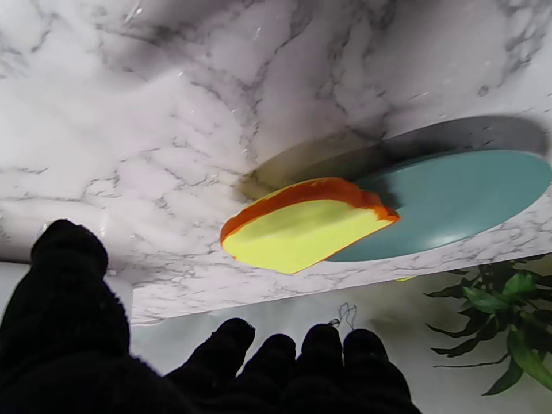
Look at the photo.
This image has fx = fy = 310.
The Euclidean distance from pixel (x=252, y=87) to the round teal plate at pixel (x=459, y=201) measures 19.6 centimeters.
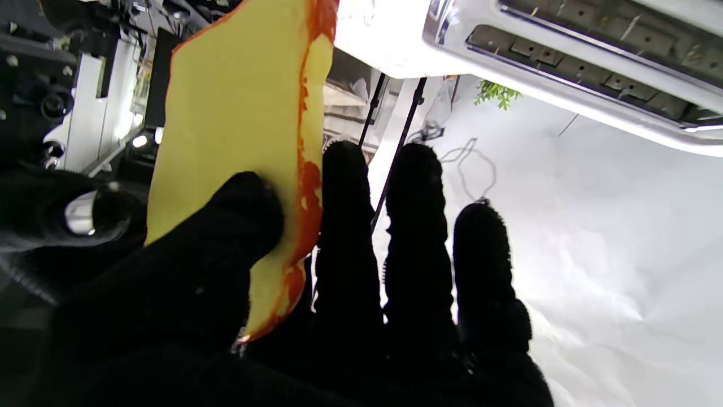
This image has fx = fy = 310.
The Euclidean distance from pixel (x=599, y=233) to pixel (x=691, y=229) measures 13.1 centimeters.
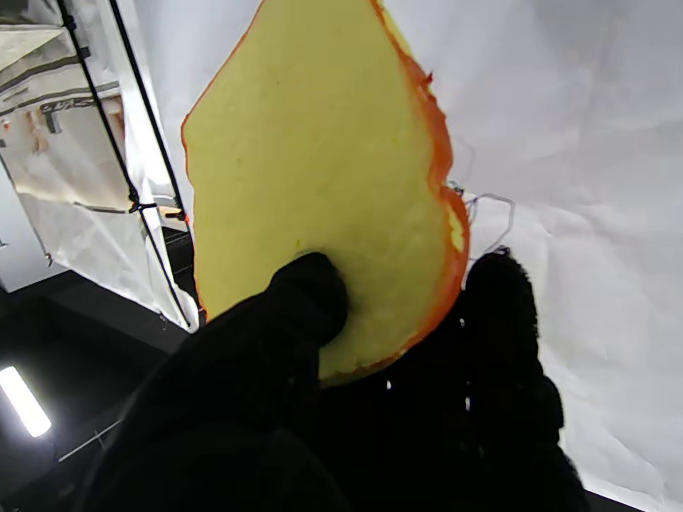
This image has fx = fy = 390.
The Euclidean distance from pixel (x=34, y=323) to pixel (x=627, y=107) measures 638.9 centimeters.
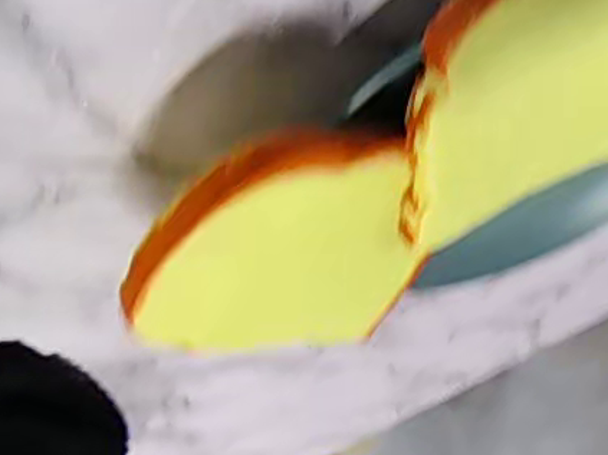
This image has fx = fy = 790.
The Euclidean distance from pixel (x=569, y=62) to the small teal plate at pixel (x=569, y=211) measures 12.6 centimeters.
